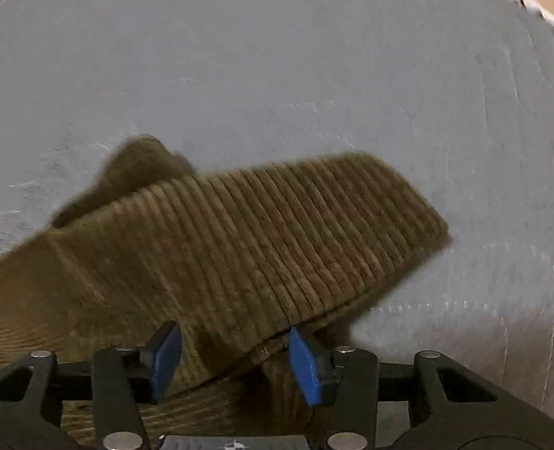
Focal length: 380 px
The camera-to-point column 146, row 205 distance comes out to 0.166 m.
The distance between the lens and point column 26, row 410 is 0.055 m.
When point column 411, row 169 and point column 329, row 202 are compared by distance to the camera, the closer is point column 329, row 202.
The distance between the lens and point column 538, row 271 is 0.163 m.
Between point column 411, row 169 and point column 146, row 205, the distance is 0.143 m.
